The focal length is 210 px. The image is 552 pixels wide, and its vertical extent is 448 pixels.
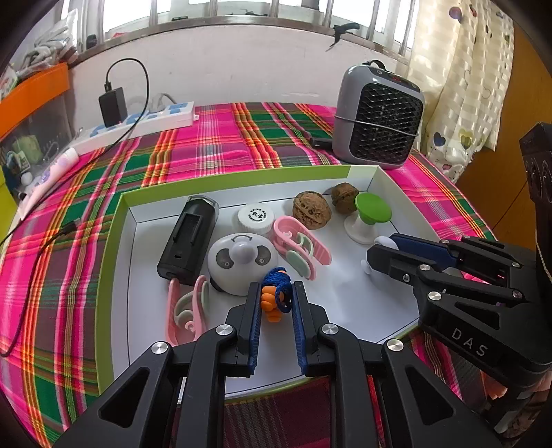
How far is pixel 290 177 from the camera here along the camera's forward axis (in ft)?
0.578

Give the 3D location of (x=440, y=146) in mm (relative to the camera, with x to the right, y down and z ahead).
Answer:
(550, -291, 505)

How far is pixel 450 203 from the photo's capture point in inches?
9.50

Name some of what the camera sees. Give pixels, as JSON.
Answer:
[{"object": "blue cord", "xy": [277, 278]}]

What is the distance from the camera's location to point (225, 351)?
7.1 centimetres

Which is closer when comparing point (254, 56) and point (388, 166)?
point (388, 166)

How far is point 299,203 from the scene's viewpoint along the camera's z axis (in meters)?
0.161

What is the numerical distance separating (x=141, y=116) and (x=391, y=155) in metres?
0.381

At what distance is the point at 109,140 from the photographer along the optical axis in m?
0.252

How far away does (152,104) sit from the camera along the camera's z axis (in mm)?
277

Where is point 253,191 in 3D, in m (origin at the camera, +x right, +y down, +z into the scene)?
(-0.018, -0.035, 0.173)

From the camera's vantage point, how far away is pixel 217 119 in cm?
32.4

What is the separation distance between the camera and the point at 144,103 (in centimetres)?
36.6

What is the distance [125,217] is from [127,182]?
0.299 ft

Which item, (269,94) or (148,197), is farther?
(269,94)

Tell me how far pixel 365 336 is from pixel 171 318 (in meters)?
0.120

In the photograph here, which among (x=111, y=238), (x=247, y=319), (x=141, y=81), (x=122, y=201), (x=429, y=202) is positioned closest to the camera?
(x=247, y=319)

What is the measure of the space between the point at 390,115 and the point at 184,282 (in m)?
0.264
